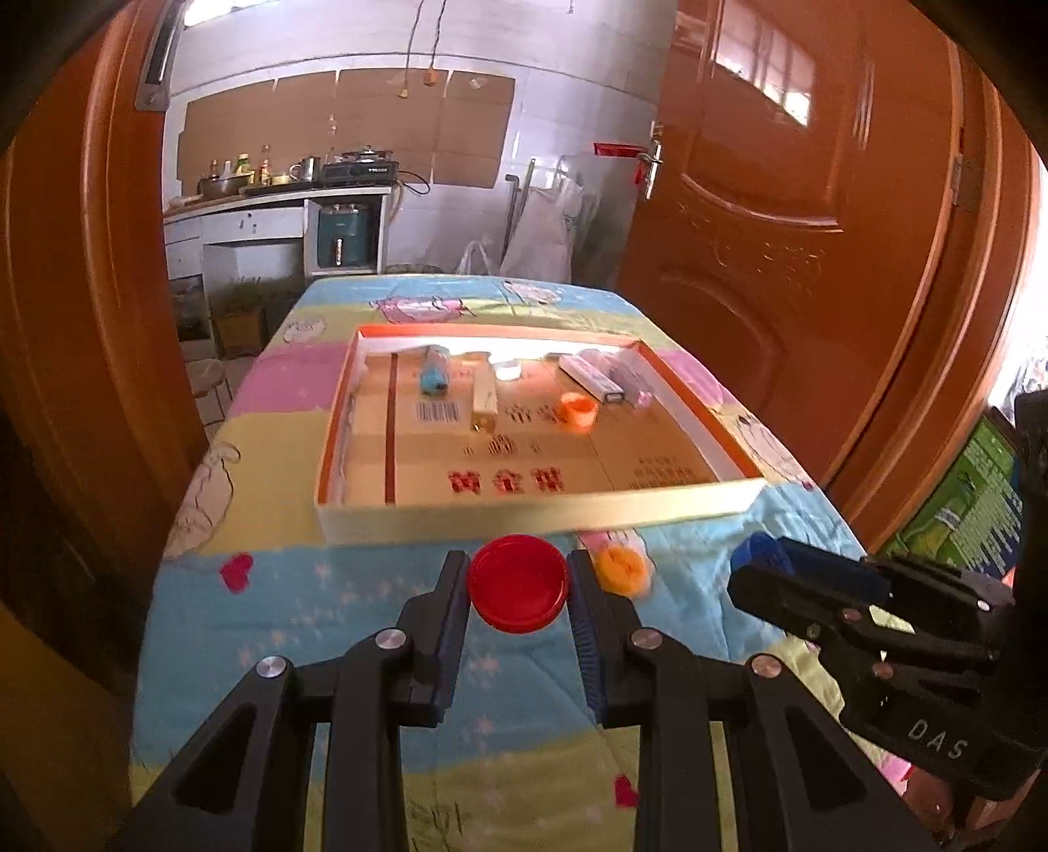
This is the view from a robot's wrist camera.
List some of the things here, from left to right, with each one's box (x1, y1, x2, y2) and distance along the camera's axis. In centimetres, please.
1. black gas stove: [320, 147, 399, 187]; 115.5 cm
2. small blue bottle: [420, 346, 450, 396]; 31.1 cm
3. white plastic bag: [456, 240, 498, 276]; 124.8 cm
4. white bottle cap: [492, 359, 522, 381]; 35.5 cm
5. white plastic bag: [498, 178, 583, 283]; 137.8 cm
6. orange bottle cap: [557, 392, 599, 431]; 32.6 cm
7. small white box: [558, 355, 625, 403]; 36.0 cm
8. orange bottle cap: [595, 545, 651, 598]; 21.0 cm

